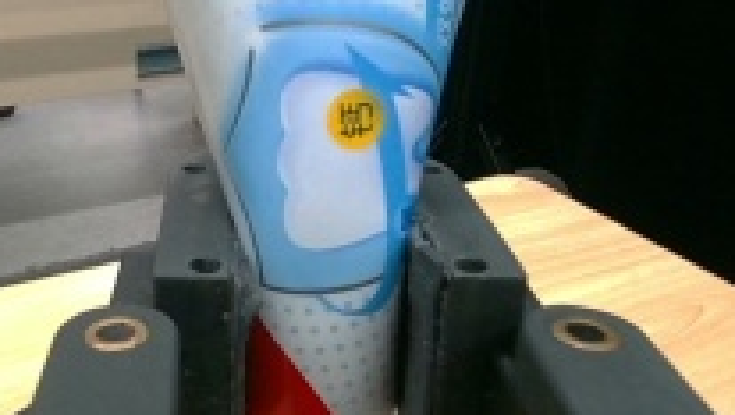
Question: Point (545, 342) from point (729, 23), distance, in cm? Reply in plain English.
Answer: A string stretched from point (545, 342) to point (729, 23) would measure 133.2 centimeters.

Question: Point (704, 335) from point (328, 310), distance, in cm? Reply in plain English.
Answer: A string stretched from point (704, 335) to point (328, 310) would measure 40.3 centimeters.

Question: Point (83, 79) from point (140, 377), distance, in cm? Reply in plain English.
Answer: A string stretched from point (83, 79) to point (140, 377) would measure 151.1 centimeters.

Question: Estimate depth: point (342, 292). I need it in cm. Reply in plain English.
Answer: The z-distance from the camera to point (342, 292) is 8.6 centimeters.

Question: Depth to point (83, 79), please. I need it in cm. Reply in plain English.
Answer: The picture puts point (83, 79) at a depth of 144.9 centimeters.

Question: What is the depth value of point (704, 335), in cm? Reply in plain English.
Answer: The distance between the lens and point (704, 335) is 44.3 centimeters.

Question: So how far away from us is point (729, 23) in this picture, in cm? Reply in plain English.
Answer: The camera's distance to point (729, 23) comes out to 126.5 centimeters.

Question: What is the depth value of point (140, 377), in cm? Reply in plain English.
Answer: Measured from the camera, point (140, 377) is 6.4 centimeters away.

